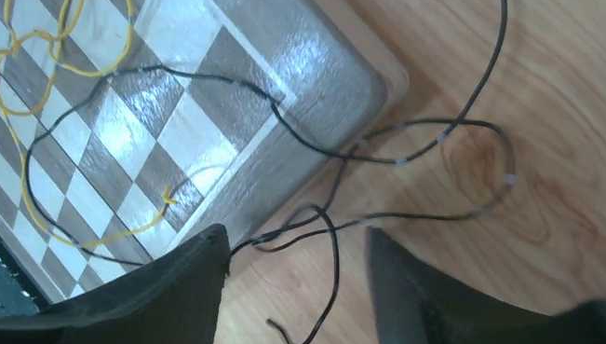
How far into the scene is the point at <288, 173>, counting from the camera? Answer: 13.6 centimeters.
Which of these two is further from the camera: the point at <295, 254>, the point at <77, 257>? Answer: The point at <77, 257>.
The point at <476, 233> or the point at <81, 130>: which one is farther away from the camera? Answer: The point at <81, 130>.
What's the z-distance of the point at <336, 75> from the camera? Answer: 11.6 centimeters.
